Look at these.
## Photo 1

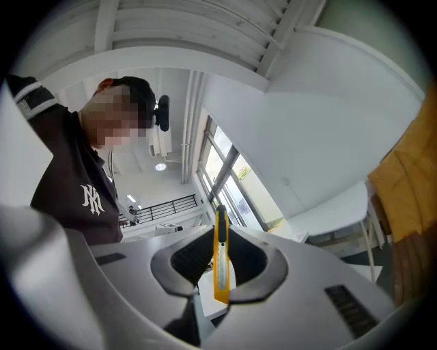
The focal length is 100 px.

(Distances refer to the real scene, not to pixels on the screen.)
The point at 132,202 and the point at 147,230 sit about two hundred eighteen centimetres from each other.
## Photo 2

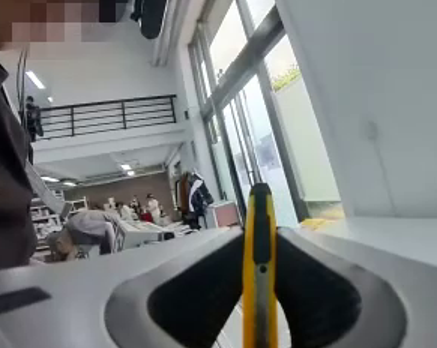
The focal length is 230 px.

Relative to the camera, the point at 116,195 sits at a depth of seven hundred ninety-three centimetres.
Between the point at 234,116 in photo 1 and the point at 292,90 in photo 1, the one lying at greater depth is the point at 234,116 in photo 1.
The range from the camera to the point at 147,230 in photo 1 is four hundred twenty-three centimetres.
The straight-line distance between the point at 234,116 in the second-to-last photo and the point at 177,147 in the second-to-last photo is four hundred twenty centimetres.
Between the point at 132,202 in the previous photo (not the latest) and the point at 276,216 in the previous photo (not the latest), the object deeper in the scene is the point at 132,202 in the previous photo (not the latest).
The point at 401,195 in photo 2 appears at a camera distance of one hundred five centimetres.
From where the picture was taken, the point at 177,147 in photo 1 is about five hundred thirty-one centimetres away.
